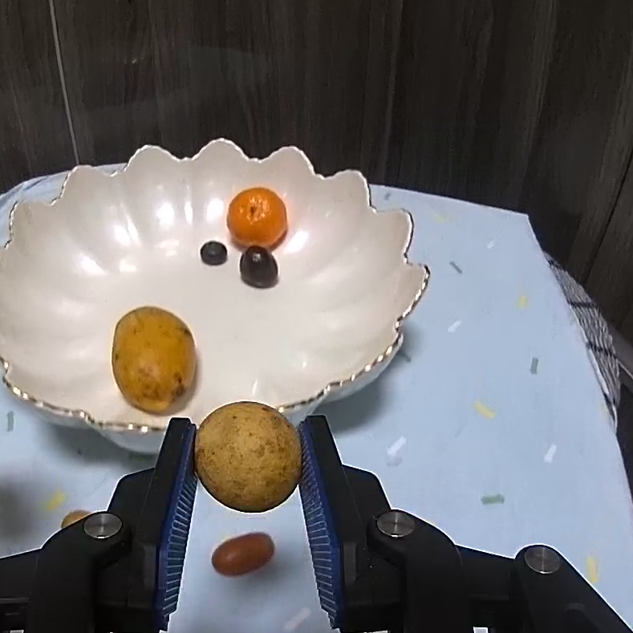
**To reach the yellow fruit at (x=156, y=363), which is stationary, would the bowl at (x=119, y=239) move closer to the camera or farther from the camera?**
Closer

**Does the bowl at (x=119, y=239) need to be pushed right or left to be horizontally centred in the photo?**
Right

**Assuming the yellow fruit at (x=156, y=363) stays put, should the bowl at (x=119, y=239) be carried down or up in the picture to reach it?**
Down

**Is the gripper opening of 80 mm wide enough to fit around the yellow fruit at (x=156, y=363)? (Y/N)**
Y

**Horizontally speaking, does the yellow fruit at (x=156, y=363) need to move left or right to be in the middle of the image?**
Right

